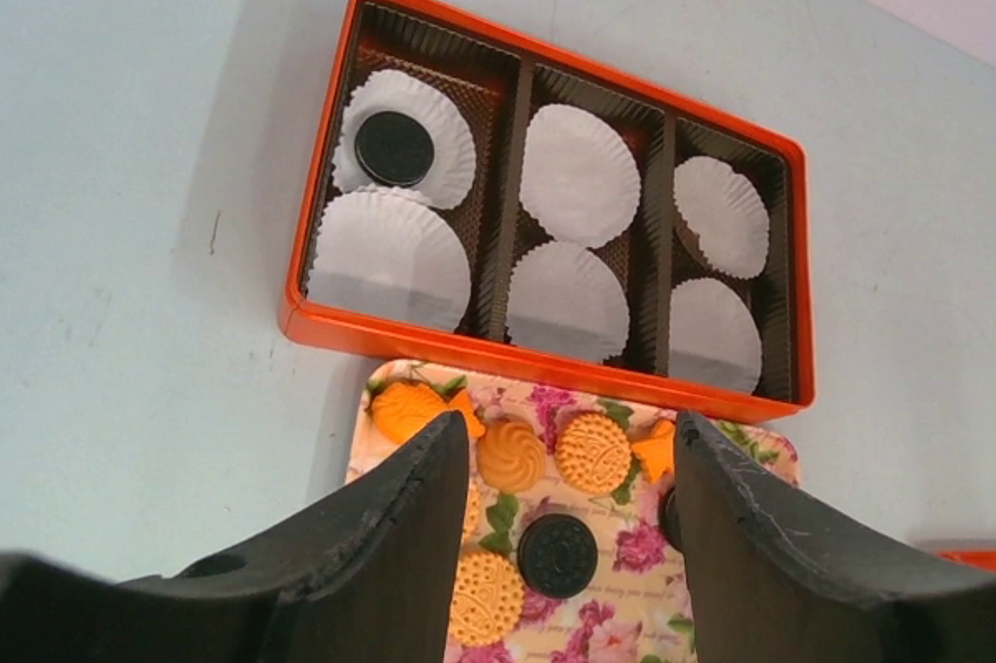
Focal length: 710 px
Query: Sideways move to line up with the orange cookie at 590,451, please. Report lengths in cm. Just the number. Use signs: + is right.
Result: 1.0
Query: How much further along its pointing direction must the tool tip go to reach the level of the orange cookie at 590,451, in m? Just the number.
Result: 0.138
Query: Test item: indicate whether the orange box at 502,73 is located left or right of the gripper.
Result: left
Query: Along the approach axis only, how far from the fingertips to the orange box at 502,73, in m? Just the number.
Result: 0.333
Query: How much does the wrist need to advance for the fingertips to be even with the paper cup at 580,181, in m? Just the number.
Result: 0.297
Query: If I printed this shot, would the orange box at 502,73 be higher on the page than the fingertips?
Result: yes
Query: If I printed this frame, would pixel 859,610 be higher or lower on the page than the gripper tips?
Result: lower
